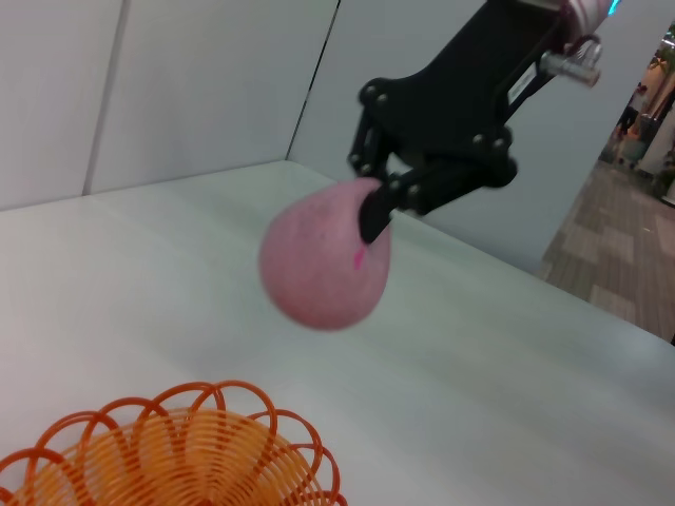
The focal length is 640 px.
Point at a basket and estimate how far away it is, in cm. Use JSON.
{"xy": [200, 455], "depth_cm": 32.5}
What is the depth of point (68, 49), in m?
0.521
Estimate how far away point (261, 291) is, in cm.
57.2
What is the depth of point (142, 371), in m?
0.420
